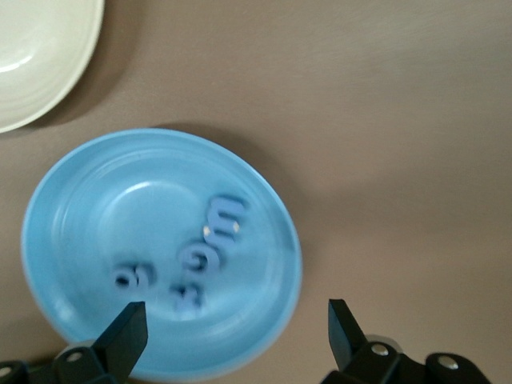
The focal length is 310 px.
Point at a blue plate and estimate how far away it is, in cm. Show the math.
Pixel: (72, 183)
Endpoints: (37, 185), (286, 322)
Span in pixels = sqrt((286 - 37)**2 + (322 - 185)**2) = 284 px
Physical span ~ 19.7 cm
Depth = focal length * physical span / span in pixels = 310 * 19.7 / 284 = 21.5 cm
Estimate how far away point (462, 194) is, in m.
0.228
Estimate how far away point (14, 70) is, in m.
0.206
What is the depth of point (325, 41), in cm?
20.1
